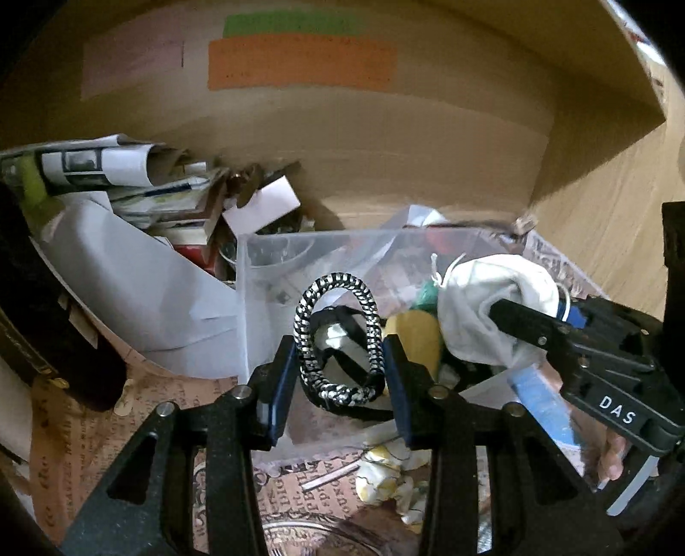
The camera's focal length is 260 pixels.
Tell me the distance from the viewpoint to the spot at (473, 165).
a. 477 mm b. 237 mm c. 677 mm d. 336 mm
d
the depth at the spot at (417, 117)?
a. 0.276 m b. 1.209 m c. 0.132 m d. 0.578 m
a
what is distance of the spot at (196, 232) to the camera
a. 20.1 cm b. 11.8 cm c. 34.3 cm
a
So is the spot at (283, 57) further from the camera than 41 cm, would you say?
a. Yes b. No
b
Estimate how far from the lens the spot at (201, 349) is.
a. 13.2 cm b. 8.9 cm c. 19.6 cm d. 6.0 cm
c
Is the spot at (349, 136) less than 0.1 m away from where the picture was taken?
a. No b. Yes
a
